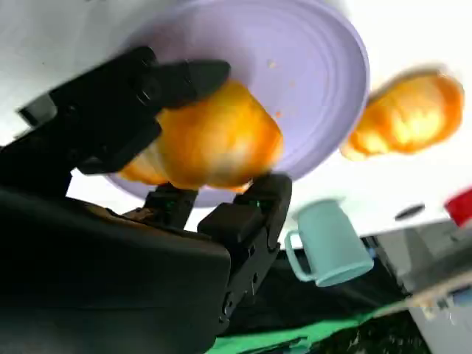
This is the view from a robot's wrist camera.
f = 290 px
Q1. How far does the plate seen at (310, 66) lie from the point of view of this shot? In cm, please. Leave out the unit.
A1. 19.6

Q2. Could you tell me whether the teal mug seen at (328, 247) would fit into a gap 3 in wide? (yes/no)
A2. No.

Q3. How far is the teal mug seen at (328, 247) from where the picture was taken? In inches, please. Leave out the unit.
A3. 14.3

